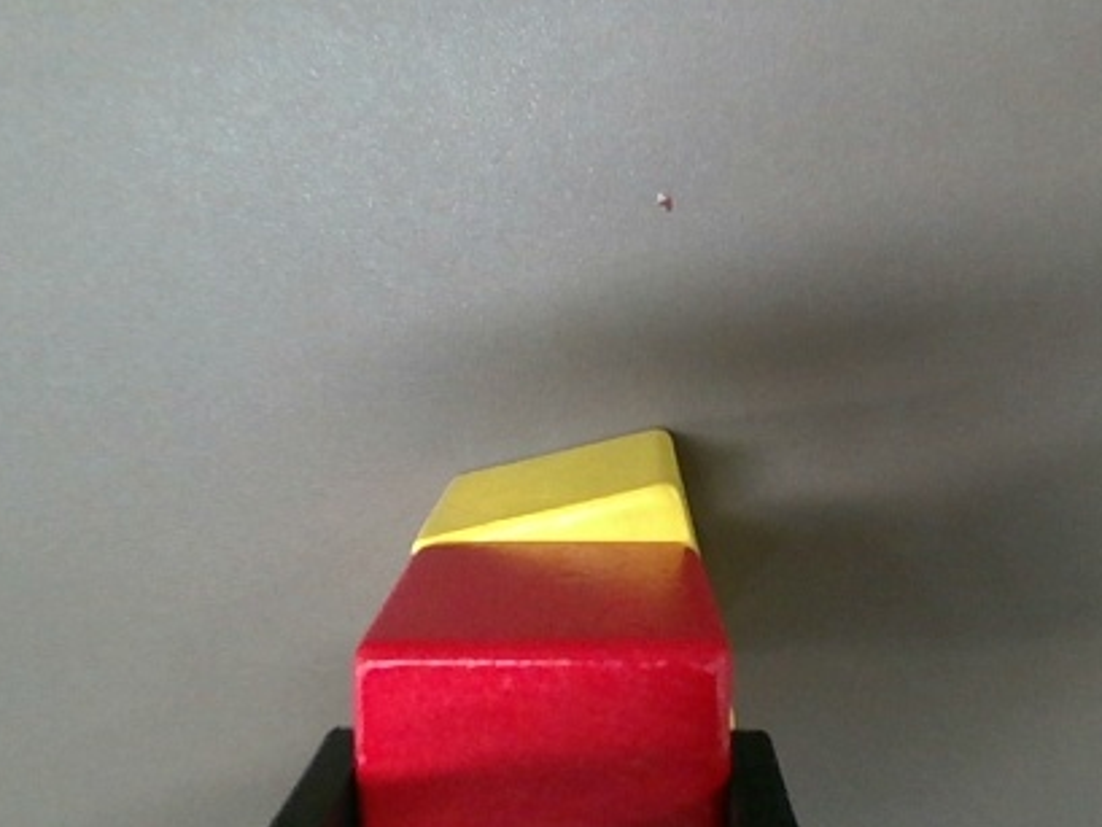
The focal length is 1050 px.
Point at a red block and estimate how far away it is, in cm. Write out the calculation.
Pixel: (540, 677)
Edge pixels: (359, 767), (728, 762)
Size in pixels = √((728 - 359)² + (767 - 762)²) = 369 px
True size ≈ 5.0 cm
Depth = focal length · true size / size in pixels = 1050 · 5.0 / 369 = 14.2 cm
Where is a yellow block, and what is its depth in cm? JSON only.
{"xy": [612, 488], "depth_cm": 19.3}
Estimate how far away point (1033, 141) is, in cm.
21.7
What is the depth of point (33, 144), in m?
0.22
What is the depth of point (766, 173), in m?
0.22
